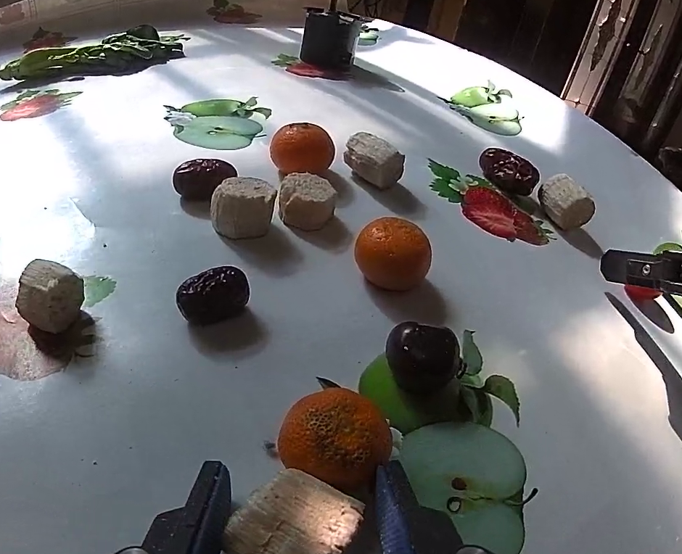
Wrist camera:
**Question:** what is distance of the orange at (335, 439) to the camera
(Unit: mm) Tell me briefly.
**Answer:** 115 millimeters, roughly.

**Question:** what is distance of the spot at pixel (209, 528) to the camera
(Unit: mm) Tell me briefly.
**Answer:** 81 millimeters, roughly.

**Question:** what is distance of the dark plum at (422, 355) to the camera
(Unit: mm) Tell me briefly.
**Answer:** 146 millimeters, roughly.

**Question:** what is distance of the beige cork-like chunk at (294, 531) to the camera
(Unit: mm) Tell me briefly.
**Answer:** 90 millimeters, roughly.

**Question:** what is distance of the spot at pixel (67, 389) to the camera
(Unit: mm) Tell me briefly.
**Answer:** 127 millimeters, roughly.

